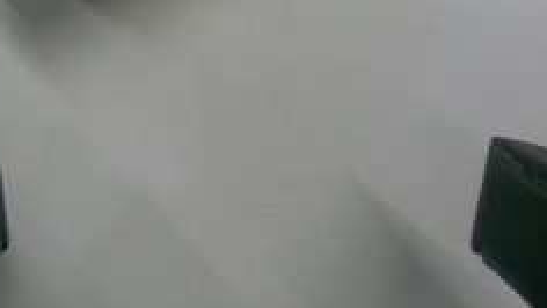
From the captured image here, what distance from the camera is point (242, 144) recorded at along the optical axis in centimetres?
13.1

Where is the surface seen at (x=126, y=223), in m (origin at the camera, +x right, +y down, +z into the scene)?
(-0.036, 0.017, 0.119)

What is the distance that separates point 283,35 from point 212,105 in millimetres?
31

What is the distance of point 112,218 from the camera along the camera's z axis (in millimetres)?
119

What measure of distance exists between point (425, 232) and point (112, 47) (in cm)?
9.5

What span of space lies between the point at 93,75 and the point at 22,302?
61mm

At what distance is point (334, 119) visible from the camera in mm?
138

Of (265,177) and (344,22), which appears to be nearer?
(265,177)

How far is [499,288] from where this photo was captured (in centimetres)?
12.7

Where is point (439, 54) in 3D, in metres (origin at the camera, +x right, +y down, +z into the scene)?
(0.046, -0.029, 0.151)

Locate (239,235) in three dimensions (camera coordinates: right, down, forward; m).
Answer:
(-0.009, 0.019, 0.122)

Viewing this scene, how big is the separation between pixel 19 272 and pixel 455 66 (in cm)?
12.8

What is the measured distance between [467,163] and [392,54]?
3.6 centimetres

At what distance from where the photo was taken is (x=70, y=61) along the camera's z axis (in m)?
0.13

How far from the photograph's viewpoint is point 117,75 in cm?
13.4

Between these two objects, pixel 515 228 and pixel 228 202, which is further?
pixel 228 202

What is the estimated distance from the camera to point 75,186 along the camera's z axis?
121mm

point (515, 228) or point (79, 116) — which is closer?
point (515, 228)

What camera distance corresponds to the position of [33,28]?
13.6 centimetres

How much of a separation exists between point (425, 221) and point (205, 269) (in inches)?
2.17

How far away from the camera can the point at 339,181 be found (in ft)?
0.43

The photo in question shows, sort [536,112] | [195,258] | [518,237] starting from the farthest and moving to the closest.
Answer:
1. [536,112]
2. [195,258]
3. [518,237]

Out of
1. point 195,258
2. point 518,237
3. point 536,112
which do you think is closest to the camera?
point 518,237
